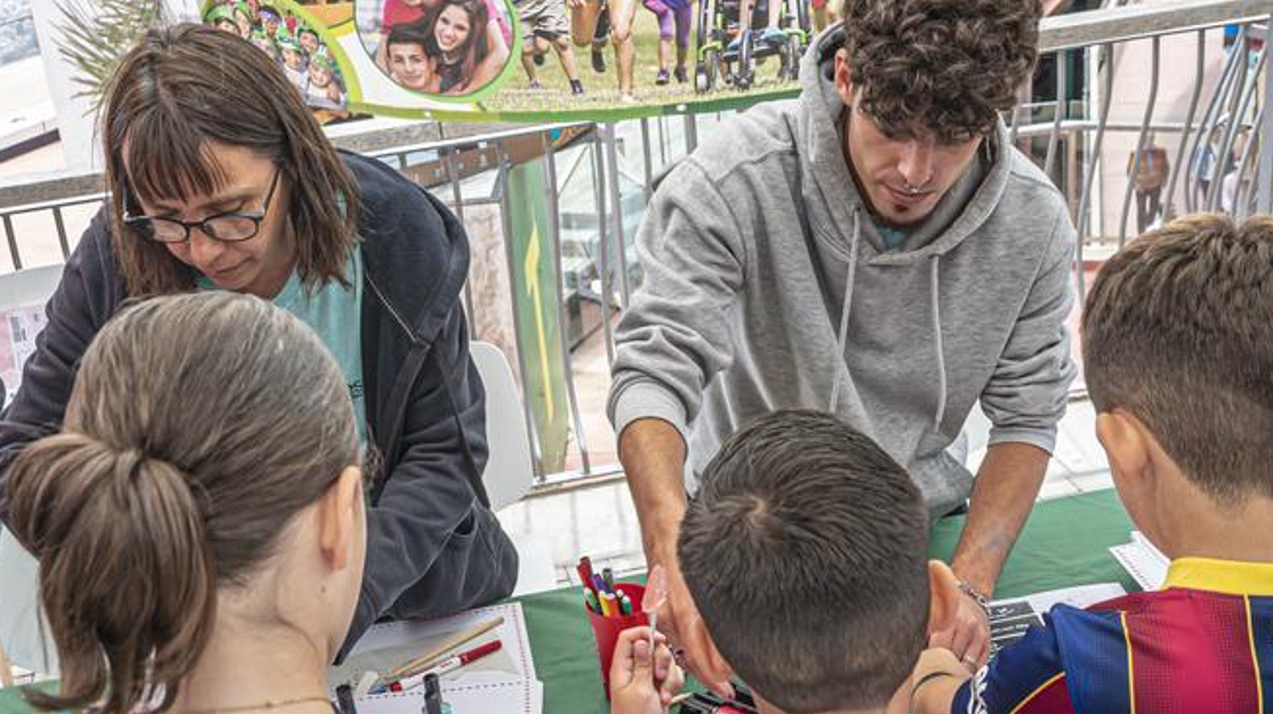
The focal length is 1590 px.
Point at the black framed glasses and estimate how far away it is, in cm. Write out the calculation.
Position in the image: (207, 222)
Edge pixels: (123, 222), (273, 201)
Span in pixels = √((273 - 123)² + (222 - 201)²) = 151 px
True span ≈ 13.4 cm
Distance = focal length × true span / span in pixels = 1590 × 13.4 / 151 = 141.1 cm
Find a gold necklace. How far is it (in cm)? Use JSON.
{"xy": [242, 709], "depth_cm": 88.1}
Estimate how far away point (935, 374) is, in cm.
158.7
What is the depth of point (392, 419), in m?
1.532
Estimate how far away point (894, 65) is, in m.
1.352
